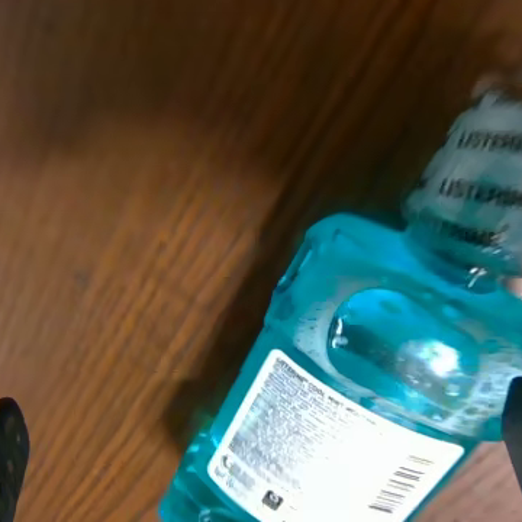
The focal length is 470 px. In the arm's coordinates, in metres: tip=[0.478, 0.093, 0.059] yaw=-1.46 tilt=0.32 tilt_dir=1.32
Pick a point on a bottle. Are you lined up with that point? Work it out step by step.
Bottle: at (399, 338)
Spot straight below the gripper: (292, 347)
Offset right in the image ≈ 0.027 m
Offset up in the image ≈ 0.008 m
Image right, in the arm's axes = (cos(yaw), sin(yaw)) = (cos(-1.46), sin(-1.46)) = (0.111, -0.994)
Image up, in the arm's axes = (-sin(yaw), cos(yaw)) = (0.994, 0.111)
Move = offset right × image right + offset up × image up = 0.027 × (0.111, -0.994) + 0.008 × (0.994, 0.111) = (0.011, -0.026) m
Goal = tip + move = (0.478, 0.093) + (0.011, -0.026) = (0.489, 0.067) m
Length of the move = √(0.011² + (-0.026)²) = 0.028 m
Lined up (within 0.02 m)? 0.028 ≥ 0.02, so no
